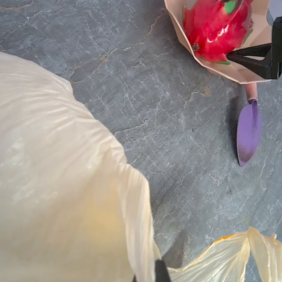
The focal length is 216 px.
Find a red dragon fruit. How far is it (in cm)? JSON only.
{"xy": [214, 29], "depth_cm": 30.8}
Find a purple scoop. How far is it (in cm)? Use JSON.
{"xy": [249, 136], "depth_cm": 37.6}
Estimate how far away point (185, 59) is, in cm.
36.8
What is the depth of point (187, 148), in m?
0.337
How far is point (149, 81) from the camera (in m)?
0.328
